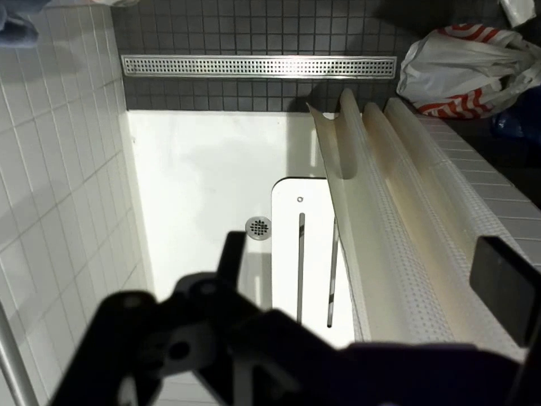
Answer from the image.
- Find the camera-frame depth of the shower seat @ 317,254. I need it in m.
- about 1.19 m
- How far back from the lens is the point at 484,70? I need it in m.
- about 1.27 m
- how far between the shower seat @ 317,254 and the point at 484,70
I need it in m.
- about 0.78 m
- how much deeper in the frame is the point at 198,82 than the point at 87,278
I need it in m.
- about 0.23 m
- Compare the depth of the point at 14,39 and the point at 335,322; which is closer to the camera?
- the point at 14,39
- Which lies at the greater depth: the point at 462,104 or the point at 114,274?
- the point at 114,274
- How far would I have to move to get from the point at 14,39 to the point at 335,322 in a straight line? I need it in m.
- about 1.09 m
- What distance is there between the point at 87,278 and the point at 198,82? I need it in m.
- about 0.82 m
